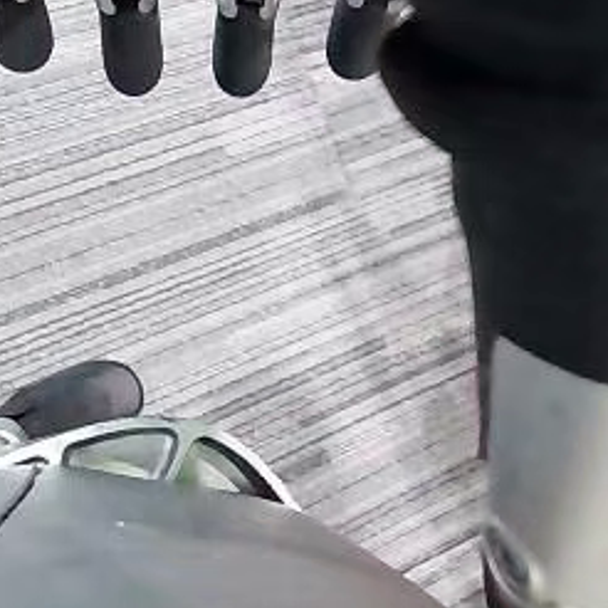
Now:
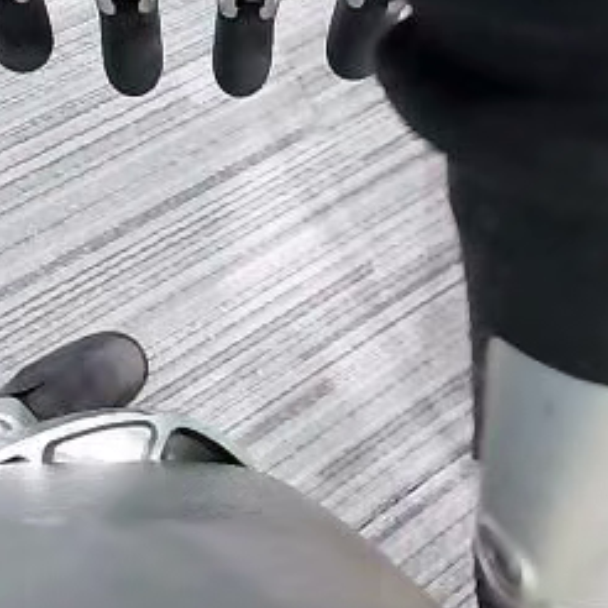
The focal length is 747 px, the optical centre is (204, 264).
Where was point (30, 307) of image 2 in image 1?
[37, 335]
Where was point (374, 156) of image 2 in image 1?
[401, 231]
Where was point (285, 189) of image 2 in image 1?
[308, 251]
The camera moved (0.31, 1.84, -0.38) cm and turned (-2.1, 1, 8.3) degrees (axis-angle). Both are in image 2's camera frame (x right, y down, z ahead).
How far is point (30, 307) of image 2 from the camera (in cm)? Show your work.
In image 1: (37, 335)
Lens distortion: small
With the camera's turn undone = (37, 335) rotated by (2.1, -1, -8.3) degrees = (34, 332)
Disparity in y = 332 - 307 = 25 px
Pixels from centre = 332 - 264 = 68 px
Depth = (focal length × move down - pixels from centre × move ahead) / disparity = (747 × 1.84 - 68 × (-0.38)) / 25 = (1374.48 - (-25.84)) / 25 = 1400.32 / 25 = 56.0 cm
